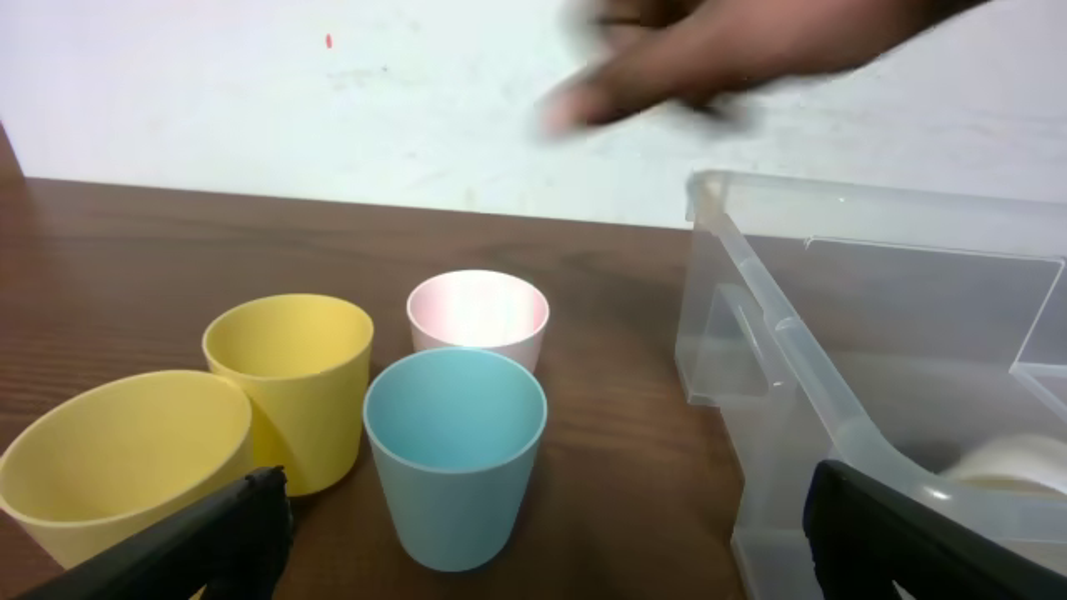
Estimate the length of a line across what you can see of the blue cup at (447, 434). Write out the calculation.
Actual size ≈ 10.0 cm
Edge pixels: (412, 557), (473, 349)
Size in pixels = √((473 − 412)² + (557 − 349)²) = 217 px
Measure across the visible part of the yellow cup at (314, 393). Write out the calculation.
Actual size ≈ 10.4 cm
Edge pixels: (268, 297), (349, 467)
Size in pixels = √((349 − 268)² + (467 − 297)²) = 188 px
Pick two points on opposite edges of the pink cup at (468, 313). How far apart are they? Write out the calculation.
Actual size ≈ 8.5 cm
Edge pixels: (407, 302), (543, 327)
Size in pixels = √((543 − 407)² + (327 − 302)²) = 138 px
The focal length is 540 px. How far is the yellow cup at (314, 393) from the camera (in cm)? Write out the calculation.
Distance from the camera = focal length × actual size / size in pixels = 540 × 10.4 / 188 = 29.9 cm
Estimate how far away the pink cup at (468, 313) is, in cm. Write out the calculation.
Distance from the camera = focal length × actual size / size in pixels = 540 × 8.5 / 138 = 33.3 cm
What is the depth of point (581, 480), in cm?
30.5
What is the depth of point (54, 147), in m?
0.57
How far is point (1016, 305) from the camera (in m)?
0.40
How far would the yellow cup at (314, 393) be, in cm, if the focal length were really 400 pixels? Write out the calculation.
Distance from the camera = focal length × actual size / size in pixels = 400 × 10.4 / 188 = 22.1 cm
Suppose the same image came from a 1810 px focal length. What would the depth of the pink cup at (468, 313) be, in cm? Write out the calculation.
Distance from the camera = focal length × actual size / size in pixels = 1810 × 8.5 / 138 = 111.5 cm
